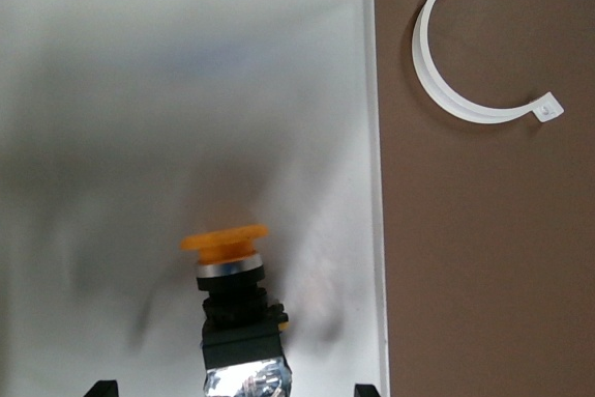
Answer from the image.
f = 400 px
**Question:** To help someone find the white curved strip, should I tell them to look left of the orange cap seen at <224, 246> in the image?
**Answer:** no

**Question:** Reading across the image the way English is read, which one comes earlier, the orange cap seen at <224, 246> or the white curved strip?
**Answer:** the orange cap

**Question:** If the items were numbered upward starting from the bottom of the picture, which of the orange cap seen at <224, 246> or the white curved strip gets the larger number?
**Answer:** the white curved strip

